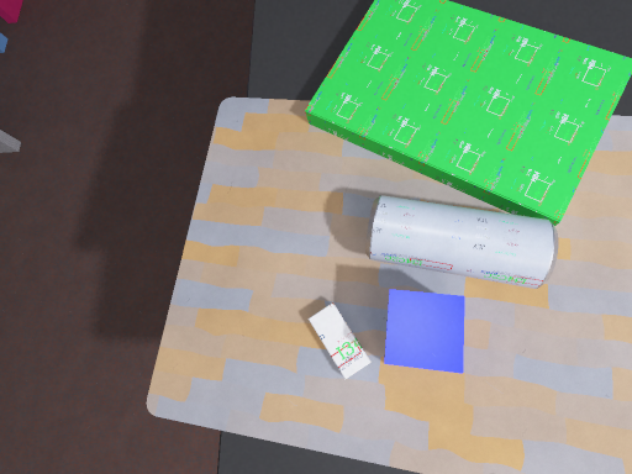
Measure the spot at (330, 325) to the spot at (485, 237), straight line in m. 0.14 meters
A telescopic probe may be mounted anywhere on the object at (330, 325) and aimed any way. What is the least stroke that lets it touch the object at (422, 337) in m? 0.01 meters
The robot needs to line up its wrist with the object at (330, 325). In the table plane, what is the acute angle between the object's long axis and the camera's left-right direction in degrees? 58 degrees
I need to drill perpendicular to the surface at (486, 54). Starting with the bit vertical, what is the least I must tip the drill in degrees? 0 degrees
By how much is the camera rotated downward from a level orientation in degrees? 71 degrees
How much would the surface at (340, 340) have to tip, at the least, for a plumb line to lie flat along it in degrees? 90 degrees
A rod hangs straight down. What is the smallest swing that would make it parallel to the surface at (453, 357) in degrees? 90 degrees
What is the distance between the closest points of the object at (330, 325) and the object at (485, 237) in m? 0.05 meters
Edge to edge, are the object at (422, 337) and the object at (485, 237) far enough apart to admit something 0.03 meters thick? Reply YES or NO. NO
